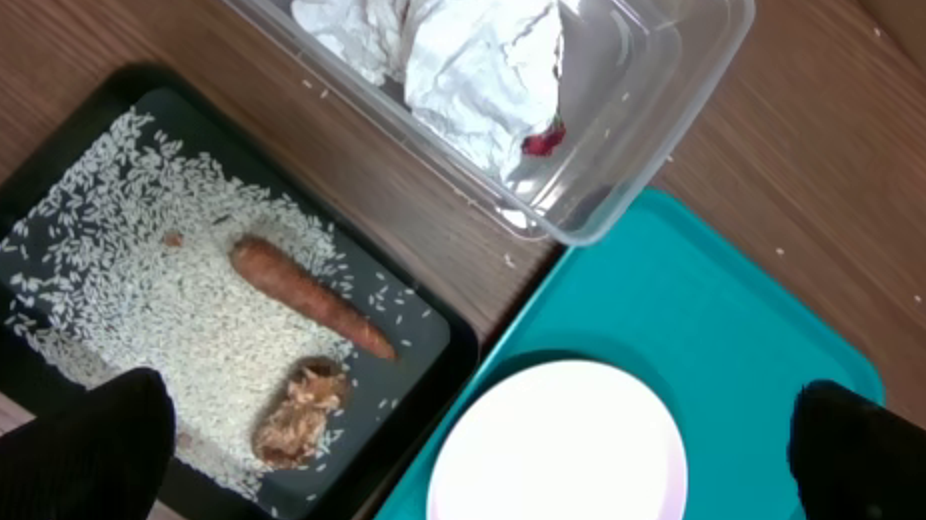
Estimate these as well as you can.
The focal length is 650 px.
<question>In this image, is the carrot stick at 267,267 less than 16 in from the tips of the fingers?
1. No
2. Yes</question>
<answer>2</answer>
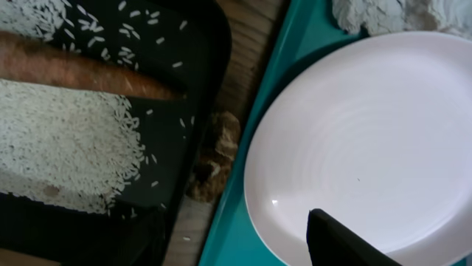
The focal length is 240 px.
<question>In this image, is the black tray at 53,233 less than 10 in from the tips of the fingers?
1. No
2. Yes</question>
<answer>2</answer>
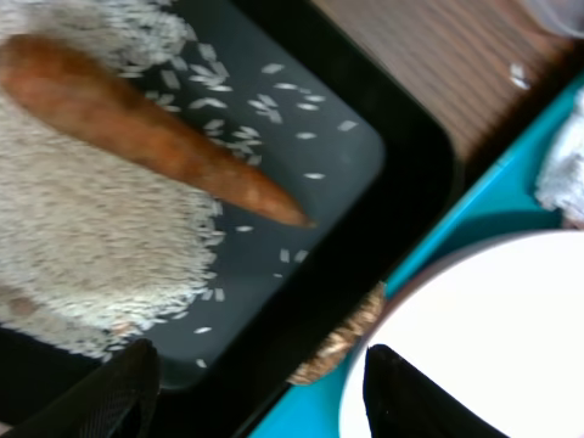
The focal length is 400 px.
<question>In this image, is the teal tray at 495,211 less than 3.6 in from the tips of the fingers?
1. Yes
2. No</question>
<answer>2</answer>
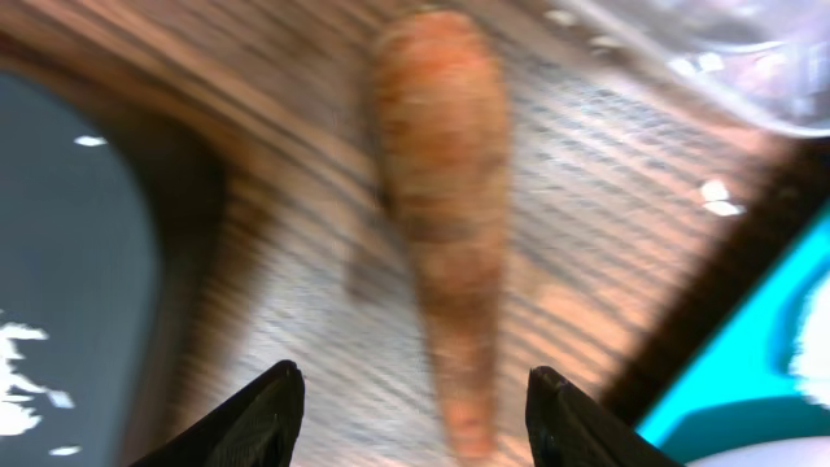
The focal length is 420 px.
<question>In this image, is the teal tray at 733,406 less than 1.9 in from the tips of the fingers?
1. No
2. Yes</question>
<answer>1</answer>
